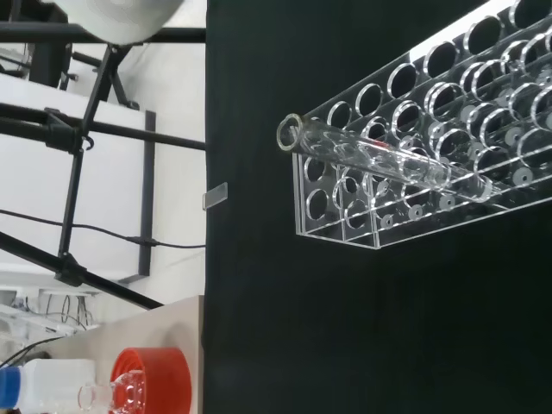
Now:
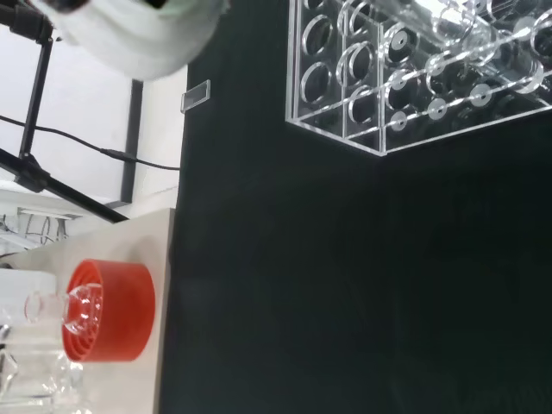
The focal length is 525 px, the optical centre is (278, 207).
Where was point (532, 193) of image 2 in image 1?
[496, 282]
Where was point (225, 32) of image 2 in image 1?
[237, 142]
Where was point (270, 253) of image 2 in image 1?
[291, 335]
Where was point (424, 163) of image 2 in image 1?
[411, 257]
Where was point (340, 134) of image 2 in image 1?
[341, 238]
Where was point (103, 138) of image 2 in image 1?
[119, 216]
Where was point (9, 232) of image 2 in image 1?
[30, 313]
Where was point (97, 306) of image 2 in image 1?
[140, 390]
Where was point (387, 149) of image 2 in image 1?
[381, 245]
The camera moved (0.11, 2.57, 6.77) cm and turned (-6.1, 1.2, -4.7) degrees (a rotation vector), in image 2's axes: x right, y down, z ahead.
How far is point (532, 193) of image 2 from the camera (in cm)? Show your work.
In image 1: (496, 282)
Lens distortion: small
Corrected for the turn = (496, 282) rotated by (6.1, -1.2, 4.7) degrees = (476, 242)
Parallax in x = 476 - 532 = -56 px
Pixels from centre = 476 - 278 = 198 px
Depth = (focal length * move right - pixels from centre * move ahead) / parallax = (525 * 0.11 - 198 * 6.77) / (-56) = (57.75 - 1340.46) / (-56) = -1282.71 / (-56) = 22.9 cm
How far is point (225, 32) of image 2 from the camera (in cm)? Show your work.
In image 1: (237, 142)
Lens distortion: small
Corrected for the turn = (237, 142) rotated by (6.1, -1.2, 4.7) degrees = (233, 80)
Parallax in y = 80 - 32 = 48 px
Pixels from centre = 80 - 207 = -127 px
Depth = (focal length * move down - pixels from centre * move ahead) / parallax = (525 * 2.57 - (-127) * 6.77) / 48 = (1349.25 - (-859.79)) / 48 = 2209.04 / 48 = 46.0 cm
